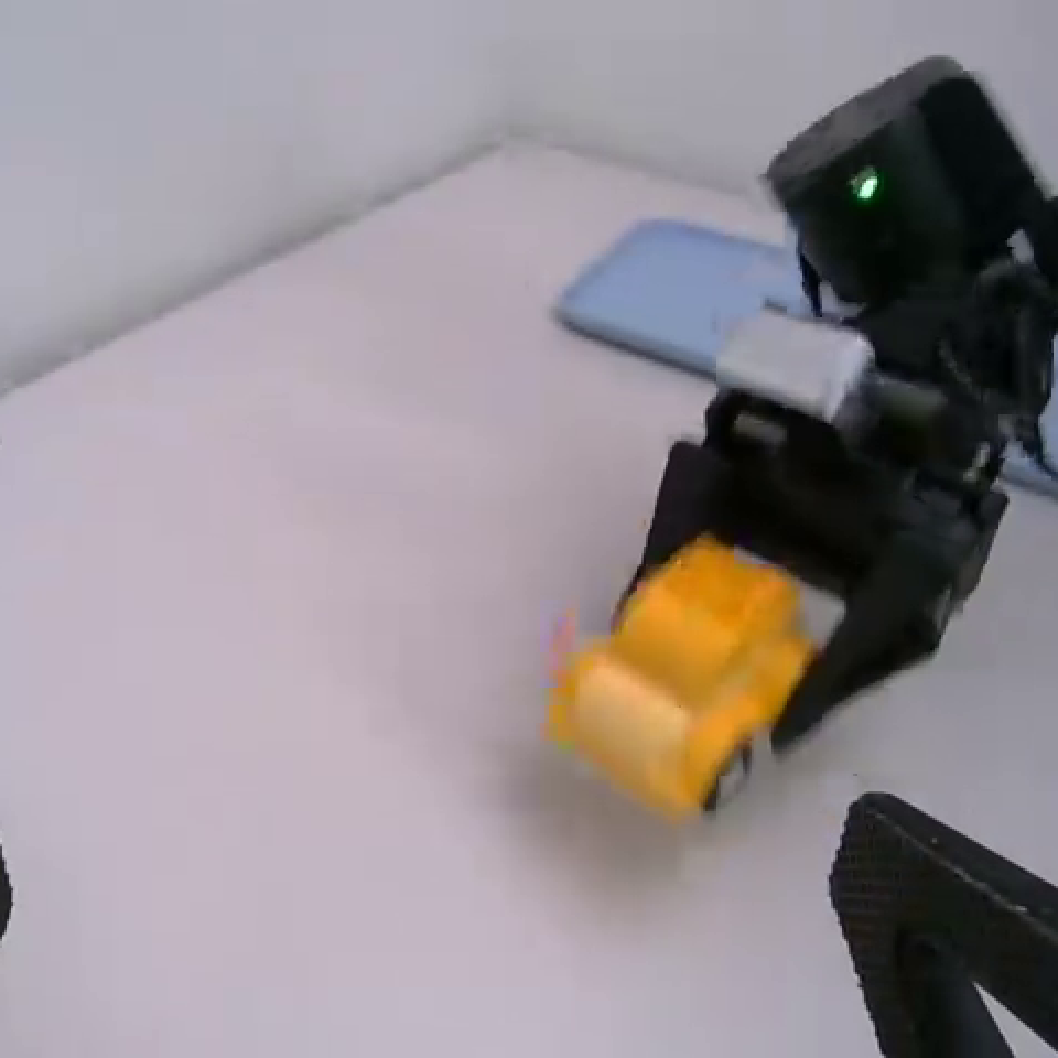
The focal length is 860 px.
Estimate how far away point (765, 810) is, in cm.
31.5
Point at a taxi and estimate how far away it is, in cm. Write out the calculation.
Position in the image: (686, 662)
Edges: (600, 771), (769, 565)
Span in the image = √((769 - 600)² + (771 - 565)²) = 266 px
Real span ≈ 8.4 cm
Depth = focal length × real span / span in the image = 860 × 8.4 / 266 = 27.2 cm
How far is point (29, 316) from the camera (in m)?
0.489
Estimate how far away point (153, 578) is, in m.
0.368
